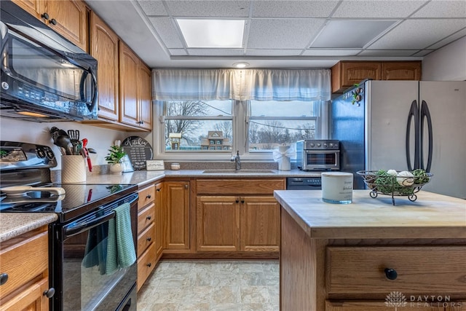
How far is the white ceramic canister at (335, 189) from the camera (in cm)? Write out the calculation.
Opposite edges: (321, 187), (353, 187)
Physical size ≈ 12.9 cm
Apparent size = 353 − 321 = 32 px
Focal length ≈ 250 px
Depth = focal length × physical size ÷ apparent size = 250 × 12.9 ÷ 32 = 100.8 cm
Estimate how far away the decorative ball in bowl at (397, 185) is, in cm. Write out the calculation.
Opposite edges: (357, 174), (430, 173)
Physical size ≈ 29.3 cm
Apparent size = √((430 − 357)² + (174 − 173)²) = 73 px
Depth = focal length × physical size ÷ apparent size = 250 × 29.3 ÷ 73 = 100.3 cm
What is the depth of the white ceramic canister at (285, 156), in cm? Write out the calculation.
Opposite edges: (283, 145), (284, 171)
Physical size ≈ 31.1 cm
Apparent size = √((284 − 283)² + (171 − 145)²) = 26 px
Depth = focal length × physical size ÷ apparent size = 250 × 31.1 ÷ 26 = 299.0 cm
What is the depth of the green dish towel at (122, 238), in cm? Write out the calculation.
Opposite edges: (120, 204), (120, 268)
Physical size ≈ 34.9 cm
Apparent size = 268 − 204 = 64 px
Depth = focal length × physical size ÷ apparent size = 250 × 34.9 ÷ 64 = 136.3 cm
